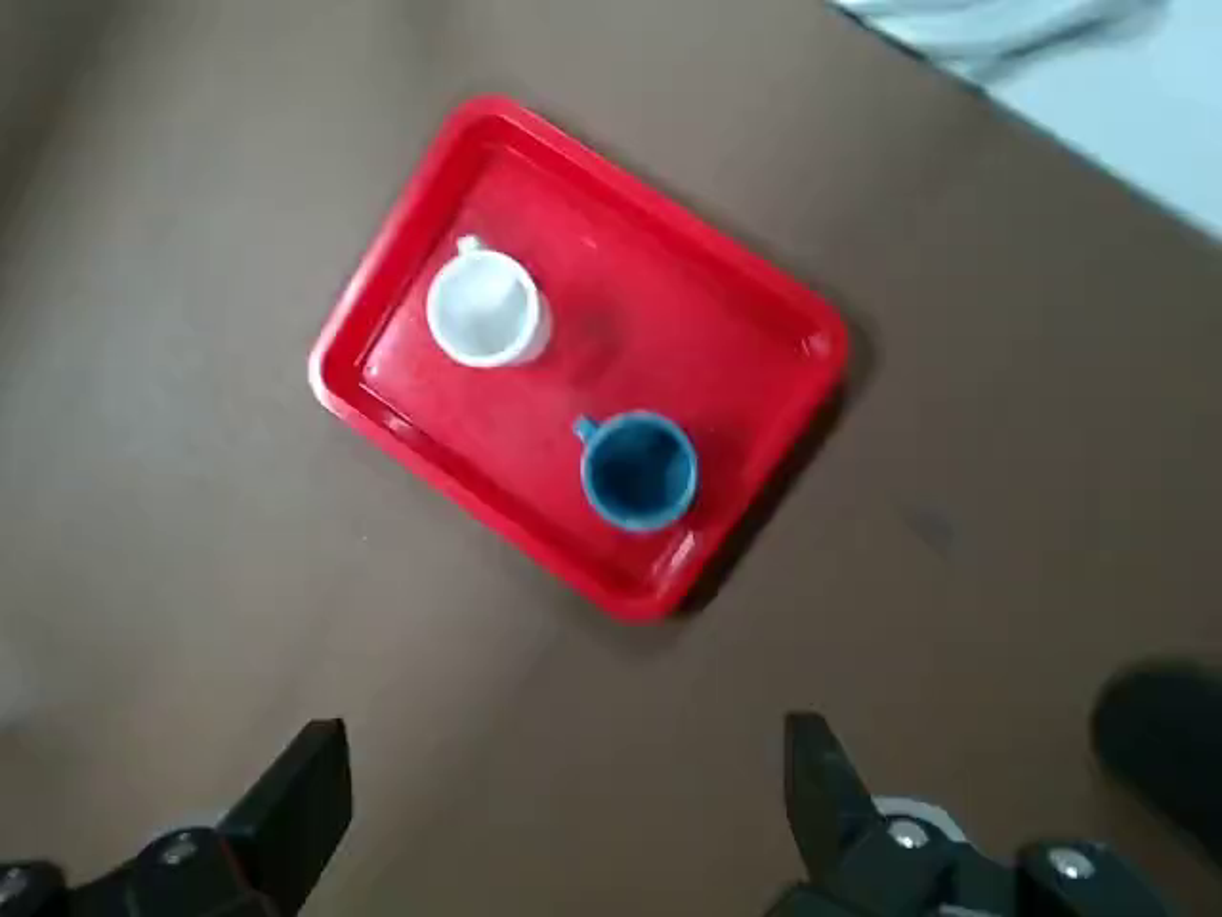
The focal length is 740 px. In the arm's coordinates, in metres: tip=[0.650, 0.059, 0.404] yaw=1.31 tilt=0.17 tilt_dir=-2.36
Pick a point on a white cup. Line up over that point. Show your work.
White cup: pixel (484, 314)
Going straight down, the gripper lands at: (683, 518)
Offset right in the image ≈ -0.132 m
Offset up in the image ≈ 0.146 m
Image right, in the arm's axes = (cos(yaw), sin(yaw)) = (cos(1.31), sin(1.31)) = (0.258, 0.966)
Image up, in the arm's axes = (-sin(yaw), cos(yaw)) = (-0.966, 0.258)
Move = offset right · image right + offset up · image up = -0.132 · (0.258, 0.966) + 0.146 · (-0.966, 0.258) = (-0.175, -0.090) m
Goal = tip + move = (0.650, 0.059) + (-0.175, -0.090) = (0.475, -0.031) m
Length of the move = √((-0.175)² + (-0.090)²) = 0.197 m
Lined up before moving (within 0.02 m)? 0.197 ≥ 0.02, so no
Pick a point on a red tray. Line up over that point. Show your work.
Red tray: pixel (755, 316)
Going straight down, the gripper lands at: (683, 518)
Offset right in the image ≈ 0.053 m
Offset up in the image ≈ 0.147 m
Image right, in the arm's axes = (cos(yaw), sin(yaw)) = (cos(1.31), sin(1.31)) = (0.258, 0.966)
Image up, in the arm's axes = (-sin(yaw), cos(yaw)) = (-0.966, 0.258)
Move = offset right · image right + offset up · image up = 0.053 · (0.258, 0.966) + 0.147 · (-0.966, 0.258) = (-0.128, 0.089) m
Goal = tip + move = (0.650, 0.059) + (-0.128, 0.089) = (0.522, 0.148) m
Length of the move = √((-0.128)² + 0.089²) = 0.156 m
Lined up before moving (within 0.02 m)? 0.156 ≥ 0.02, so no
